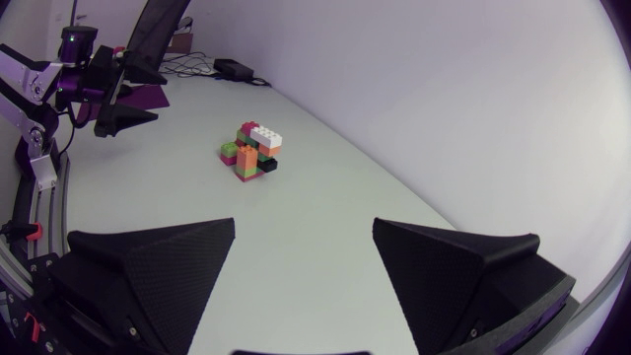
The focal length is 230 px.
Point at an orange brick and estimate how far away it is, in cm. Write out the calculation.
Location: (248, 153)
Opposite edges: (247, 145), (247, 170)
Size in pixels = 170 − 145 = 25 px
Physical size ≈ 5.1 cm
Distance from the camera = focal length × physical size / size in pixels = 230 × 5.1 / 25 = 46.9 cm
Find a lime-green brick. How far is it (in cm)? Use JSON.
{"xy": [229, 148], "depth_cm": 48.2}
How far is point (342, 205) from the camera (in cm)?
51.8
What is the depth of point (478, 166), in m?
0.521
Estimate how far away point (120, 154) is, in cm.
39.3
